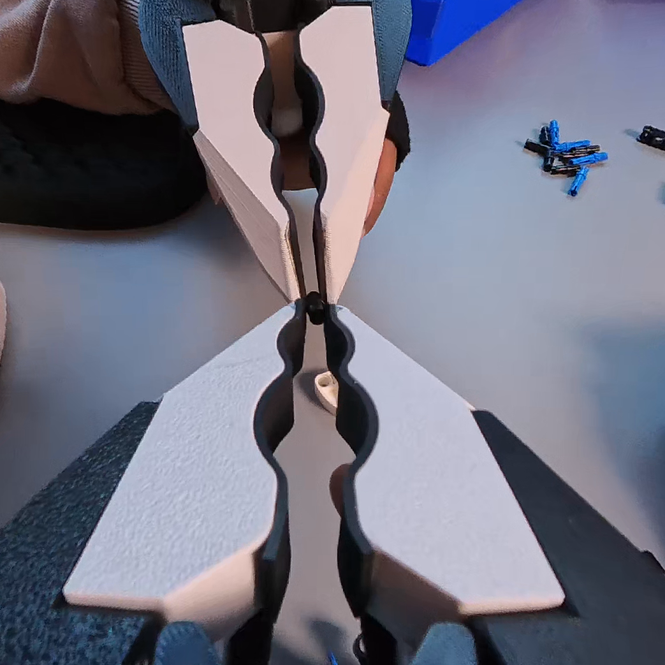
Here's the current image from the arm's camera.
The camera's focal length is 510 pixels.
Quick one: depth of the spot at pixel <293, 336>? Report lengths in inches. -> About 4.7 inches from the camera.
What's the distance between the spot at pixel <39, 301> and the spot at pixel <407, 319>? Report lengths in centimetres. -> It comes to 17.4 centimetres.
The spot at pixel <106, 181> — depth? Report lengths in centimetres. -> 26.4 centimetres or so.
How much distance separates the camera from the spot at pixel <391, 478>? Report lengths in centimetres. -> Around 8.0 centimetres.
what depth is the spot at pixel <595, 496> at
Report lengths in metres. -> Close to 0.196 metres.
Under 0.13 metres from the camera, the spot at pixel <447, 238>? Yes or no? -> no
